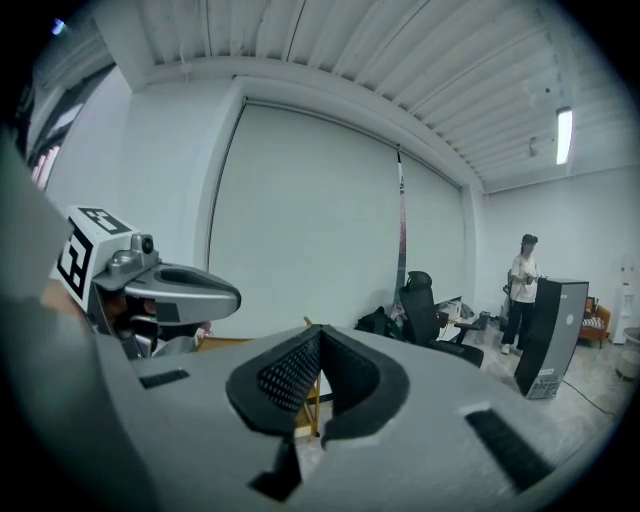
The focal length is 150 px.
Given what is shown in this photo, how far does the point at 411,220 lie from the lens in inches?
63.20

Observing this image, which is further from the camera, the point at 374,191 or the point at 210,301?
the point at 374,191

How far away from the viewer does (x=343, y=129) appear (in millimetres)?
1328

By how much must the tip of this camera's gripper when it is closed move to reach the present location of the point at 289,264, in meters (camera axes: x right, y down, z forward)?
(-0.234, 0.050, 1.013)

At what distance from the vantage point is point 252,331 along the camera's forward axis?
97.9 centimetres

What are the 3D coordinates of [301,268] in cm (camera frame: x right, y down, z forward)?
(-15.5, 13.7, 115.5)

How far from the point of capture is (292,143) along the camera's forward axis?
1138 mm

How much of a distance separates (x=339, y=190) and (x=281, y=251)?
73.3 cm

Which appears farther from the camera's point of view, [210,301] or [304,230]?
[304,230]

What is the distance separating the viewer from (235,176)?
97.1cm

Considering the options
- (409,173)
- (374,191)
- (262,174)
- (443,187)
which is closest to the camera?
(262,174)

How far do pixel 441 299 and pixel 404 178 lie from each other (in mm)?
1775

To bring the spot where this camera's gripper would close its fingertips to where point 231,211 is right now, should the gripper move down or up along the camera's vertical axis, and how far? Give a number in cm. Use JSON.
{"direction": "up", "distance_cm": 33.0}

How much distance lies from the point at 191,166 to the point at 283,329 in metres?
1.313

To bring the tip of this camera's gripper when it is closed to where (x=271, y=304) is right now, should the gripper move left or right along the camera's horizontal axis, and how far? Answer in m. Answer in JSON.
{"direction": "left", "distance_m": 0.362}

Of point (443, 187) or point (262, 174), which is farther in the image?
point (443, 187)

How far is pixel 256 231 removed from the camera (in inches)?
40.51

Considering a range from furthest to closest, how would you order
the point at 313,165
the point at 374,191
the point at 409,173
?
the point at 409,173
the point at 374,191
the point at 313,165

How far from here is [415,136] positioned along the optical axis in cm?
143.8

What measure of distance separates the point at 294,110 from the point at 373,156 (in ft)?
3.072

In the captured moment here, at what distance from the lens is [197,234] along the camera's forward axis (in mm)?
735

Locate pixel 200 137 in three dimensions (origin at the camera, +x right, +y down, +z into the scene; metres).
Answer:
(-0.824, -0.772, 0.719)

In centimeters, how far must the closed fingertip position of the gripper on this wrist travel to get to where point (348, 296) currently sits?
128.8

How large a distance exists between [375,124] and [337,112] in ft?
1.442

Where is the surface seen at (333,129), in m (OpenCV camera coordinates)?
(0.120, -1.221, 1.286)

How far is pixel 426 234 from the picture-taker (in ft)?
5.599

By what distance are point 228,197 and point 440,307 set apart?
2.739 metres
